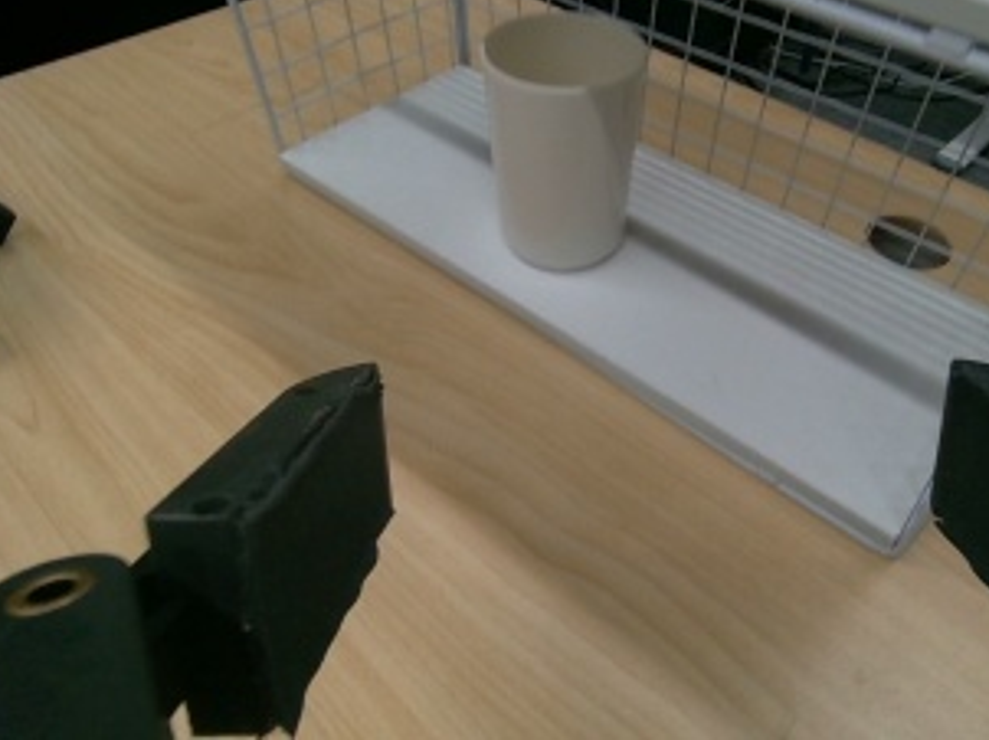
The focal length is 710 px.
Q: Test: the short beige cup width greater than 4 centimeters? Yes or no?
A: yes
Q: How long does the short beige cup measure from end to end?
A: 12 centimeters
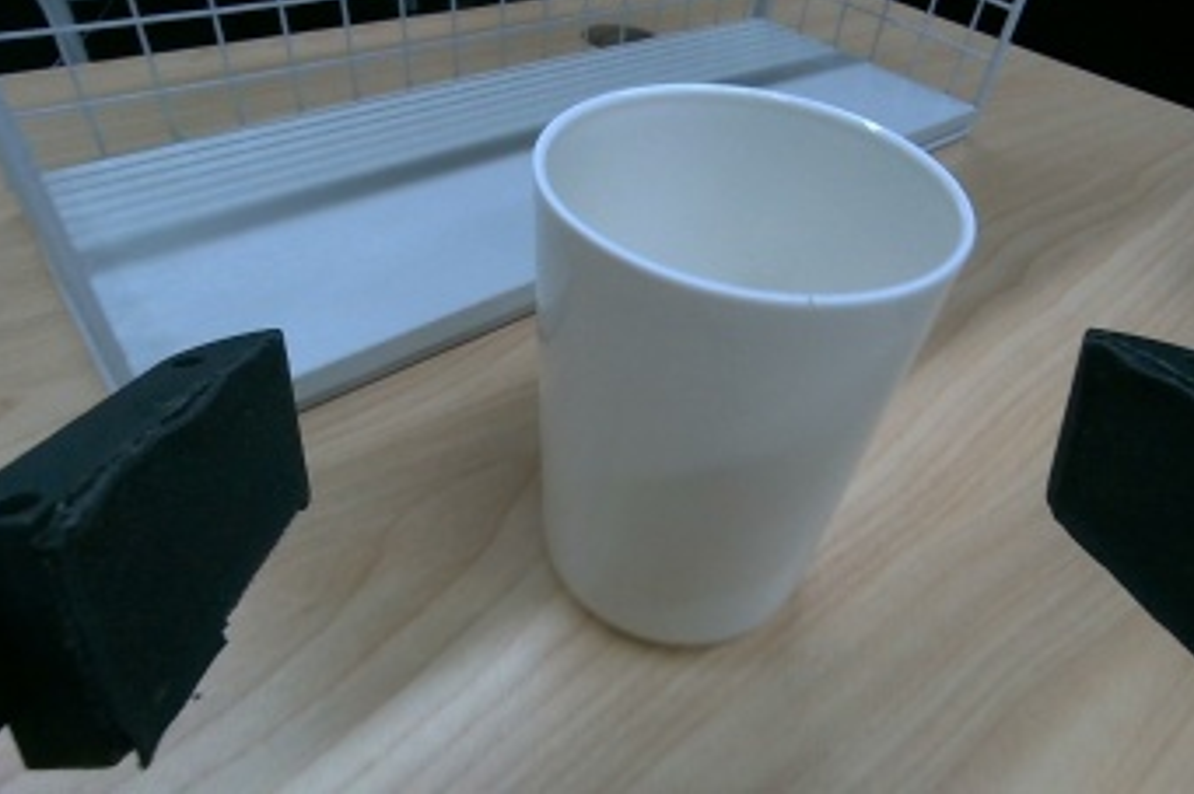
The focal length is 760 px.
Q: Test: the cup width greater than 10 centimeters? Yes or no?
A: no
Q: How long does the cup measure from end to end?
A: 12 centimeters
